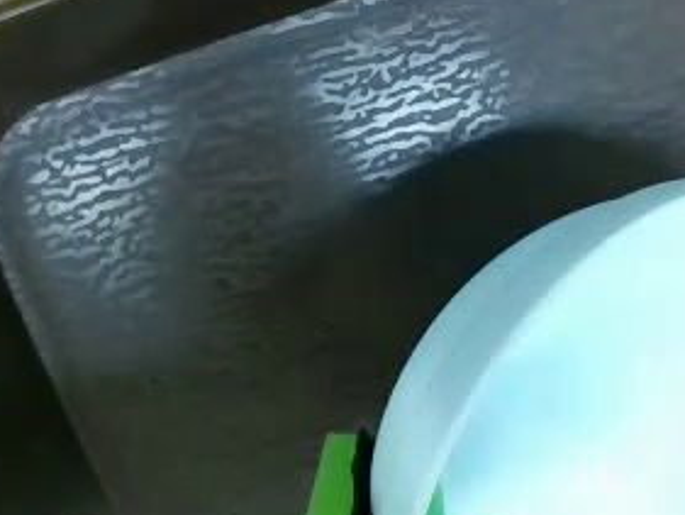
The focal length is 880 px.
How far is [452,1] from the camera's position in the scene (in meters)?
0.167

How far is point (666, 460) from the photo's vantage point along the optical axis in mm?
165

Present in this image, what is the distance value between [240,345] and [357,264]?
0.093ft

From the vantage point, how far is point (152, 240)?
0.165 meters

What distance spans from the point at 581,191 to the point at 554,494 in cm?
6.4

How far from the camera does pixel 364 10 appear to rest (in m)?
0.163

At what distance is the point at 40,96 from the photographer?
0.151m

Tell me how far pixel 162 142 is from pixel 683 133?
114 mm

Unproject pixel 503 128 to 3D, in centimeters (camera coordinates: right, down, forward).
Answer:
(3.3, -2.6, 17.6)

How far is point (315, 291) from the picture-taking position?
0.577 ft

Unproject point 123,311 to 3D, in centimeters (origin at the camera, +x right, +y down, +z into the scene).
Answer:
(-4.2, 1.1, 16.8)

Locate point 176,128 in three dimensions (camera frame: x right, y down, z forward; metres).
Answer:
(-0.031, -0.024, 0.160)

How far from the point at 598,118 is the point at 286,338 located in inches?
3.14

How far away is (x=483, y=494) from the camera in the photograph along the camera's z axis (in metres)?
0.157

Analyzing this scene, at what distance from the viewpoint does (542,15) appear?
6.80 inches

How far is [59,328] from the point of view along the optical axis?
0.165 m

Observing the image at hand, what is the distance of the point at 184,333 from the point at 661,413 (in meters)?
0.094
